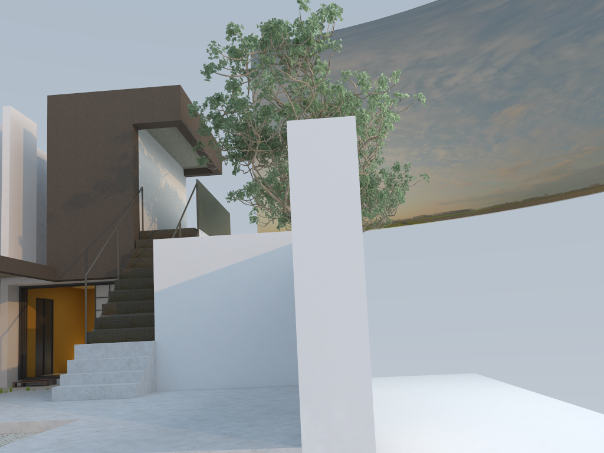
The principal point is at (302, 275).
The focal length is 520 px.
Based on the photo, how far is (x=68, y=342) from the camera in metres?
12.7

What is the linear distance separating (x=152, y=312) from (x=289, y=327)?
2.41 metres

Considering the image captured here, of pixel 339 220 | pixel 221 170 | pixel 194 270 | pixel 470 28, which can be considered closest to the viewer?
pixel 339 220

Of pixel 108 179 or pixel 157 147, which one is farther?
pixel 157 147

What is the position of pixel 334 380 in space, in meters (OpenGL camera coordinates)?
(0.21, -0.70, -3.47)

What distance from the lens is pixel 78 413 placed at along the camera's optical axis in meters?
5.64

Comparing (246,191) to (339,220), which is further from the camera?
(246,191)

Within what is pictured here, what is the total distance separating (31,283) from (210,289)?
16.2 ft

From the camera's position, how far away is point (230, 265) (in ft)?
25.3

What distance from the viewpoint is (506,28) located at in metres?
19.1

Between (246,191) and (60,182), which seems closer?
(60,182)

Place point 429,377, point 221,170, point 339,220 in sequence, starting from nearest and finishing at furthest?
point 339,220 < point 221,170 < point 429,377

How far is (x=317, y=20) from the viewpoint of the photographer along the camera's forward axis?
757 centimetres

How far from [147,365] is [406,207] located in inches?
606

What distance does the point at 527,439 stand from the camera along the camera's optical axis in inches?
264

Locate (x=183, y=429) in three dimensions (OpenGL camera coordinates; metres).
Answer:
(-0.99, -1.28, -4.32)

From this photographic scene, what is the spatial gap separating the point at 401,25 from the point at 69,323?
17.4 meters

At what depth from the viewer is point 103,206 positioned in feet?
33.4

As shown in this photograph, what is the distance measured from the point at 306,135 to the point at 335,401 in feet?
6.04

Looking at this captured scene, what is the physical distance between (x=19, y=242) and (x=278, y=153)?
5.76 metres

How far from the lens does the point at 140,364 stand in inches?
287

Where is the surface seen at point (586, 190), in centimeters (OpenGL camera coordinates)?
(932, 280, -1705)

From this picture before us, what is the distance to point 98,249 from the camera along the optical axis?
10101 mm
